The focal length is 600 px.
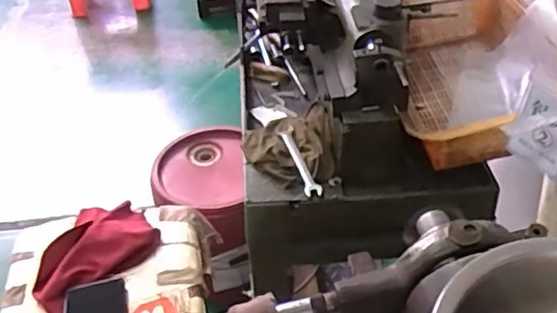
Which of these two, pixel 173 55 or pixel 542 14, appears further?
pixel 173 55

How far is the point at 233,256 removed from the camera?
56.81 inches

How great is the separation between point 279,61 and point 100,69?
1778 millimetres

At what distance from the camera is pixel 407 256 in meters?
0.48

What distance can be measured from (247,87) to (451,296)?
2.855ft

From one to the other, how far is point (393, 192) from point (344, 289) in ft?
1.37

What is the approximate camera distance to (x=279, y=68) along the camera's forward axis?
3.895 ft

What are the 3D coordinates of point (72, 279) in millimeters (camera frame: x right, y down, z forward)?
(-267, 159, 793)

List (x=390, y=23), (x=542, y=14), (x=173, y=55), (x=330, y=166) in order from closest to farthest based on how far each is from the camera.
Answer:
(x=390, y=23) < (x=330, y=166) < (x=542, y=14) < (x=173, y=55)

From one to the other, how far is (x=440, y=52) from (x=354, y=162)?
0.40 metres

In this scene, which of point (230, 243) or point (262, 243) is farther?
point (230, 243)

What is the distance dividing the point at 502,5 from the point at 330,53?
368 mm

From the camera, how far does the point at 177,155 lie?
1.53 meters

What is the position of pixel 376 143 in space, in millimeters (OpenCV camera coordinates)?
(141, -19, 866)

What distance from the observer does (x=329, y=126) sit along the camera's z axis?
37.03 inches

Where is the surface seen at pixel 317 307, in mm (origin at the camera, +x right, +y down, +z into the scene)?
(32, 120, 483)

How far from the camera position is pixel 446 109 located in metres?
1.03

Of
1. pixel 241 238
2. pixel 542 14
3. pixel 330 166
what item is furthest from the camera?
pixel 241 238

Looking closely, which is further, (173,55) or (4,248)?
(173,55)

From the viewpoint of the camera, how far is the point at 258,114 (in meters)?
1.11

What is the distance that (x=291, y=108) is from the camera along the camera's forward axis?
111.2 cm

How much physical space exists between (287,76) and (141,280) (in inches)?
20.87

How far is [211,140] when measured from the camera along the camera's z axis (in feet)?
5.09
